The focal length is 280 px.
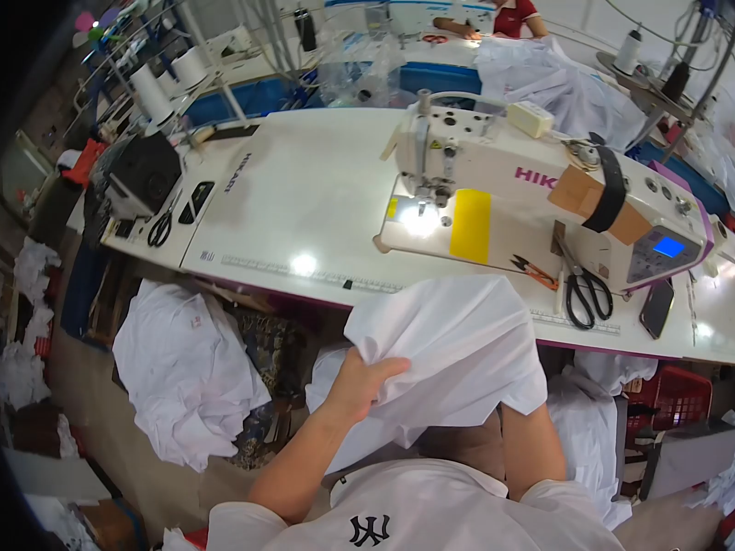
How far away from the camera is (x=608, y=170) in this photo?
0.25 m

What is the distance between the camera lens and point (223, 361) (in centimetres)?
68.6

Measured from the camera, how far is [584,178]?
0.26 metres

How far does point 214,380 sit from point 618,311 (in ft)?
3.15

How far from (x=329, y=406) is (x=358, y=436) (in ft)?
0.66

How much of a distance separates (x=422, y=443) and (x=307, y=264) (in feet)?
1.46

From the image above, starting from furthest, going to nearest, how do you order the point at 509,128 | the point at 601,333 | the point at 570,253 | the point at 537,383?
the point at 570,253, the point at 601,333, the point at 537,383, the point at 509,128

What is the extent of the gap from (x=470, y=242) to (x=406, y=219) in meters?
0.13

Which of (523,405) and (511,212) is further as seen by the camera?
(511,212)

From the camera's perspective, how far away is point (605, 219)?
0.918 ft

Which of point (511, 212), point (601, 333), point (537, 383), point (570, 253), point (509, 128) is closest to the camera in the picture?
point (509, 128)

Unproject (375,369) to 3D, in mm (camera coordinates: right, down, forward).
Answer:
(8, 119, 345)

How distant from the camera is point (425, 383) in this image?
415mm

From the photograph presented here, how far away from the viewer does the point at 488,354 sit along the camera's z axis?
36.1 centimetres

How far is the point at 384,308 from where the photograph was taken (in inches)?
15.09

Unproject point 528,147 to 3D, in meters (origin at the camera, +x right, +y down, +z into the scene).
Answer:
(0.194, -0.162, 0.281)

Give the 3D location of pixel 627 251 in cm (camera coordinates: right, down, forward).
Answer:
(40.6, -4.4, 30.3)

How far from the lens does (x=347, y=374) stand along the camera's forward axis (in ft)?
1.16

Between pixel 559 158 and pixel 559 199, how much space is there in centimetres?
5.6

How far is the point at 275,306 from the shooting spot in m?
0.79

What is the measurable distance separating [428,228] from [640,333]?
48.8 cm

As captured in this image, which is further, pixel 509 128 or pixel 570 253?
pixel 570 253
